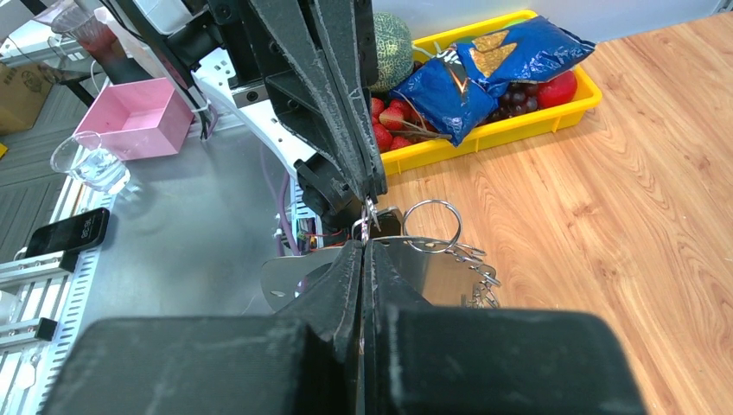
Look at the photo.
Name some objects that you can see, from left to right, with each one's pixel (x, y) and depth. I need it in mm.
1. black smartphone: [77, 233]; 629 mm
2. clear glass cup: [81, 156]; 639 mm
3. pink box: [146, 118]; 781 mm
4. red strawberry: [406, 109]; 572 mm
5. blue chip bag: [442, 91]; 541 mm
6. dark grape bunch: [519, 98]; 535 mm
7. blue chip bag: [535, 49]; 506 mm
8. red strawberry: [562, 89]; 544 mm
9. yellow plastic basket: [588, 95]; 540 mm

